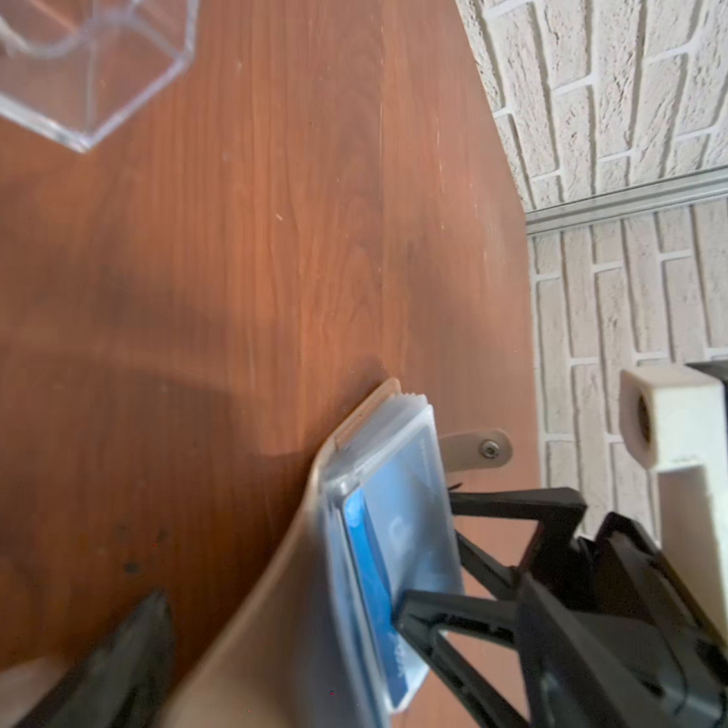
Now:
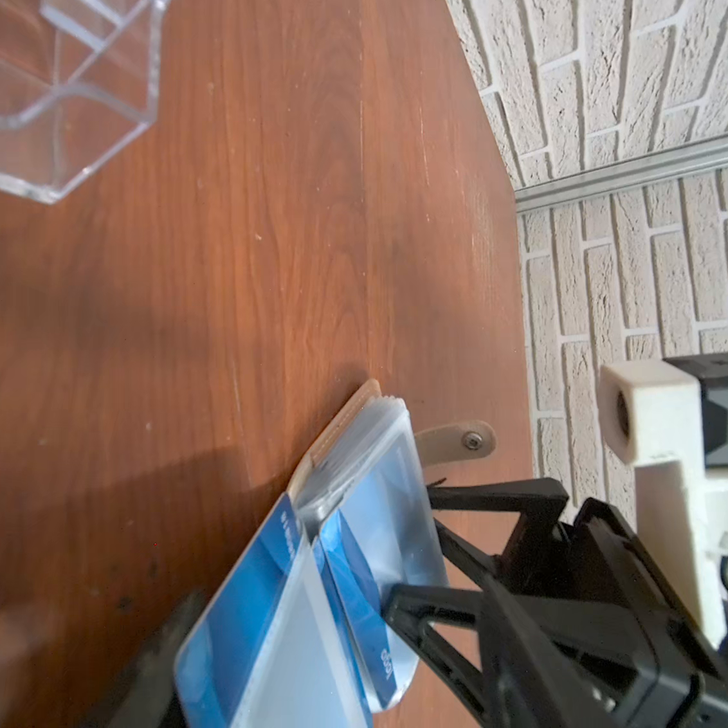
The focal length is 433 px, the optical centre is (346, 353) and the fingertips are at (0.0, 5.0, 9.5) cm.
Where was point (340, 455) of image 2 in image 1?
[364, 440]
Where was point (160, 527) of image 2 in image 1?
[170, 491]
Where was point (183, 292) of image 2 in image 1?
[204, 259]
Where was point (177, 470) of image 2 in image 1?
[190, 435]
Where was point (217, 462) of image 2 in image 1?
[230, 433]
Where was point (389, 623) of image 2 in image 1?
[399, 629]
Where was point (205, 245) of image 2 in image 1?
[227, 218]
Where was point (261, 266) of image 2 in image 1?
[281, 246]
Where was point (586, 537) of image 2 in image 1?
[608, 552]
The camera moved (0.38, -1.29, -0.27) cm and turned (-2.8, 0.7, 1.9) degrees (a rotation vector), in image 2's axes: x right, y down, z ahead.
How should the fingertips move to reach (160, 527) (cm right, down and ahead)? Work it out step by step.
In image 1: (170, 491)
Lens distortion: small
Corrected for the turn = (170, 491) rotated by (2.8, -0.7, -1.9) degrees = (171, 474)
Disparity in y = 474 - 527 = -53 px
Pixels from centre = 474 - 353 = 121 px
Depth = (focal length × move down - pixels from centre × move ahead) / disparity = (433 × (-1.29) - 121 × (-0.27)) / (-53) = (-558.57 - (-32.67)) / (-53) = -525.9 / (-53) = 9.9 cm
Right of the camera ≈ -4.3 cm
Down from the camera ≈ 3.7 cm
From the fingertips = (right, down, depth) - fingertips = (-4.3, 3.7, 9.9) - (0.0, 5.0, 9.5) = (-4.3, -1.3, 0.4) cm
Between the fingers? maybe
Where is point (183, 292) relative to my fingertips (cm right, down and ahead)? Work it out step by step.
In image 1: (204, 259)
Lens distortion: small
Corrected for the turn = (204, 259) rotated by (2.8, -0.7, -1.9) degrees = (193, 241)
Disparity in y = 241 - 292 = -51 px
Pixels from centre = 241 - 353 = -112 px
Depth = (focal length × move down - pixels from centre × move ahead) / disparity = (433 × (-1.29) - (-112) × (-0.27)) / (-51) = (-558.57 - 30.24) / (-51) = -588.81 / (-51) = 11.5 cm
Right of the camera = (x - centre x) × depth / focal length = (183 - 346) × 11.5 / 433 = -4.3 cm
Down from the camera = (y - centre y) × depth / focal length = (292 - 353) × 11.5 / 433 = -1.6 cm
From the fingertips = (right, down, depth) - fingertips = (-4.3, -1.6, 11.5) - (0.0, 5.0, 9.5) = (-4.3, -6.6, 2.0) cm
Between the fingers? no
